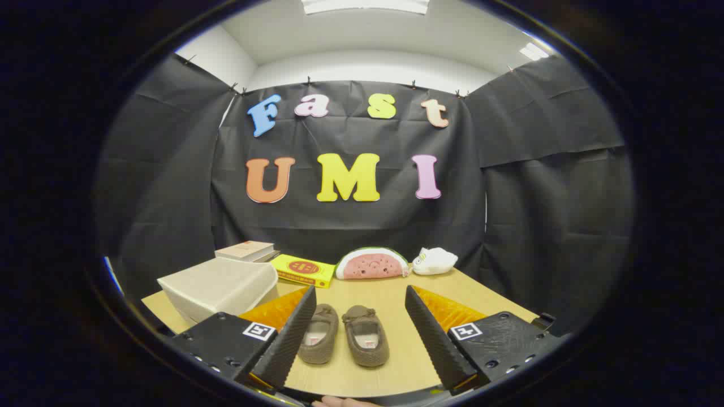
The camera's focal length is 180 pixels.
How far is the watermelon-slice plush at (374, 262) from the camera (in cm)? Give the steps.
Real size ≈ 27.6 cm
Edges: (337, 265), (406, 261)
Apparent size = √((406 - 337)² + (265 - 261)²) = 69 px
Depth = focal length · real size / apparent size = 180 · 27.6 / 69 = 72.0 cm
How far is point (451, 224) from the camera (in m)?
1.04
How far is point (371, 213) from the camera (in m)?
1.03
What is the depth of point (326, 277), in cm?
62.2
